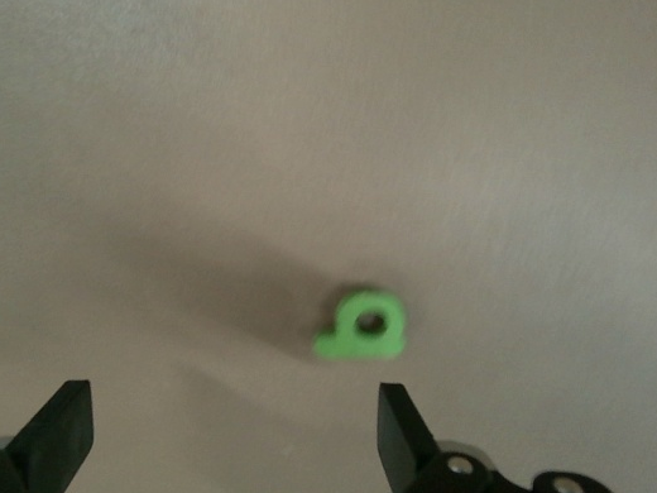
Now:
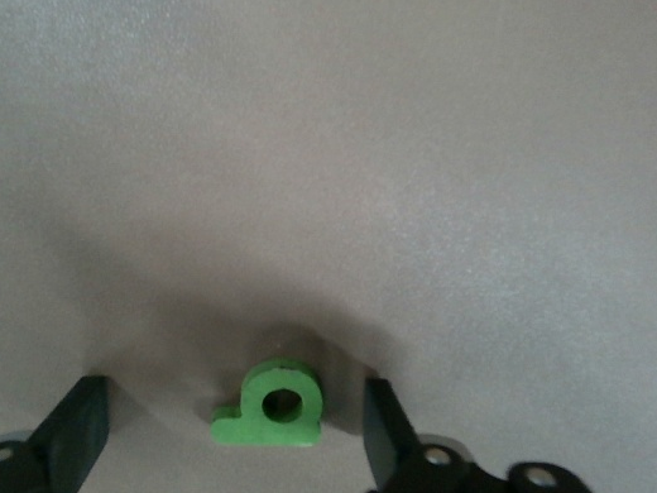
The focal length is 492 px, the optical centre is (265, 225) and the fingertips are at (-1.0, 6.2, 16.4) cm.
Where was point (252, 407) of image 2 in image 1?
[345, 327]
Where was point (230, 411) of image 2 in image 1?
[327, 332]
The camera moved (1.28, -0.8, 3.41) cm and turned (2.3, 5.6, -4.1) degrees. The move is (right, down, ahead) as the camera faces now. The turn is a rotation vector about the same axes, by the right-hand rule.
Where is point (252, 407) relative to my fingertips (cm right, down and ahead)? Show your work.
In image 1: (345, 327)
Lens distortion: small
Corrected for the turn = (345, 327) rotated by (-2.3, -5.6, 4.1) degrees = (289, 350)
Disparity in y = 350 - 407 = -57 px
Pixels from centre = 350 - 225 = 125 px
Depth = (focal length * move down - pixels from centre * move ahead) / disparity = (492 * (-0.8) - 125 * 3.41) / (-57) = (-393.6 - 426.25) / (-57) = -819.85 / (-57) = 14.4 cm
Right of the camera = (x - centre x) * depth / focal length = (252 - 265) * 14.4 / 492 = -0.4 cm
Down from the camera = (y - centre y) * depth / focal length = (407 - 225) * 14.4 / 492 = 5.3 cm
Offset = (right, down, depth) - fingertips = (-0.4, 5.3, 14.4) - (-1.0, 6.2, 16.4) = (0.6, -0.9, -2.0) cm
Between the fingers? maybe
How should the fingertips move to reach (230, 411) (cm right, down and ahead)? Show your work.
In image 1: (327, 332)
Lens distortion: small
Corrected for the turn = (327, 332) rotated by (-2.3, -5.6, 4.1) degrees = (270, 355)
Disparity in y = 355 - 411 = -56 px
Pixels from centre = 355 - 225 = 130 px
Depth = (focal length * move down - pixels from centre * move ahead) / disparity = (492 * (-0.8) - 130 * 3.41) / (-56) = (-393.6 - 443.3) / (-56) = -836.9 / (-56) = 14.9 cm
Right of the camera = (x - centre x) * depth / focal length = (230 - 265) * 14.9 / 492 = -1.1 cm
Down from the camera = (y - centre y) * depth / focal length = (411 - 225) * 14.9 / 492 = 5.6 cm
Offset = (right, down, depth) - fingertips = (-1.1, 5.6, 14.9) - (-1.0, 6.2, 16.4) = (-0.1, -0.6, -1.5) cm
Between the fingers? yes
